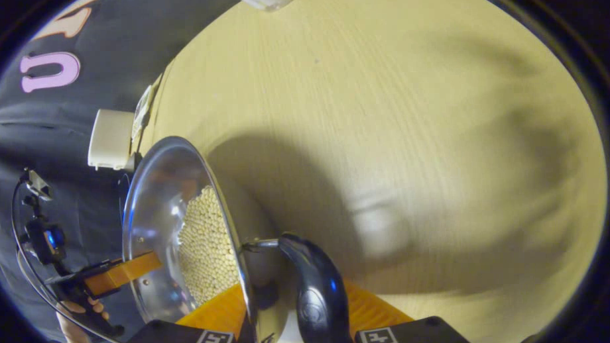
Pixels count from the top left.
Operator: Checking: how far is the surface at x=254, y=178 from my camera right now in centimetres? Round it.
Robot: 21 centimeters from the camera.
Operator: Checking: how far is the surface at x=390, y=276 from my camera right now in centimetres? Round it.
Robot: 13 centimeters from the camera.
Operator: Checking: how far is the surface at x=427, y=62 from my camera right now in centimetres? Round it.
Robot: 13 centimeters from the camera.
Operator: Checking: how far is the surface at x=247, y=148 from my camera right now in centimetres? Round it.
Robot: 22 centimeters from the camera.
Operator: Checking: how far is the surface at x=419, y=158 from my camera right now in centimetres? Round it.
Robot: 13 centimeters from the camera.
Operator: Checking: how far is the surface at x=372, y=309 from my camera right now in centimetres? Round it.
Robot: 8 centimeters from the camera.
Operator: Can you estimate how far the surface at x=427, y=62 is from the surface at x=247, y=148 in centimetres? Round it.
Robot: About 19 centimeters, straight-line.
